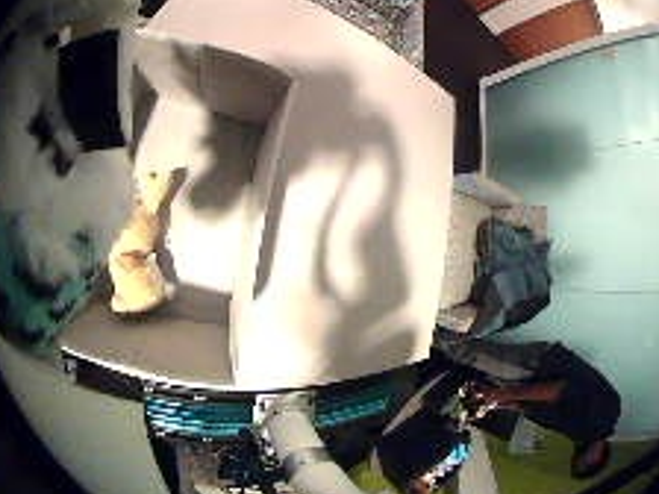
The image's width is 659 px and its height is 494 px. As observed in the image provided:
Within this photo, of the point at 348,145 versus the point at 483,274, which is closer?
the point at 348,145

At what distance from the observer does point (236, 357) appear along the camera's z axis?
208 mm

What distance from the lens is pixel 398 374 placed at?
158.1 centimetres

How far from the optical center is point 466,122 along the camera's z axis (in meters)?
1.79

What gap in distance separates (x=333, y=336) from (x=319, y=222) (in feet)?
0.75

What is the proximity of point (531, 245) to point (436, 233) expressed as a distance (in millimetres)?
1026

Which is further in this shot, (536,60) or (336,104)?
(536,60)

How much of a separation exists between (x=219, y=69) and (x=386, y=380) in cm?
74.9

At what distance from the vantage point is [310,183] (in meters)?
0.38

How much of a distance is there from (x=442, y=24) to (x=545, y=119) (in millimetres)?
1782

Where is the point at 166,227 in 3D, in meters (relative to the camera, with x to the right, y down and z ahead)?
(-0.237, -0.017, 0.283)

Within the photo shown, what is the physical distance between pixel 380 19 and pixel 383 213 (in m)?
1.19

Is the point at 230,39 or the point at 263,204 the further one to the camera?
the point at 230,39

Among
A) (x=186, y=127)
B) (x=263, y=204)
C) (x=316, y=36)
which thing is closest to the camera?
(x=263, y=204)

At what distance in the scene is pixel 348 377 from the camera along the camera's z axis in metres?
0.46

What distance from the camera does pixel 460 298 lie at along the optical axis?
1130mm

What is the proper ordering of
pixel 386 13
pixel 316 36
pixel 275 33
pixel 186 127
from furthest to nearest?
pixel 386 13, pixel 316 36, pixel 275 33, pixel 186 127

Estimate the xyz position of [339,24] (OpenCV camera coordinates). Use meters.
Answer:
(0.006, -0.513, 0.352)

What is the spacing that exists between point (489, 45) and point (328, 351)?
15.563 ft

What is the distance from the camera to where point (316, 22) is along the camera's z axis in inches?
12.97

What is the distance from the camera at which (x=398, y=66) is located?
0.43m

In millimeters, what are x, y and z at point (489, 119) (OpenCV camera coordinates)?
(1816, -1390, 1806)

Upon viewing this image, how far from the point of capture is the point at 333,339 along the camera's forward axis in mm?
438
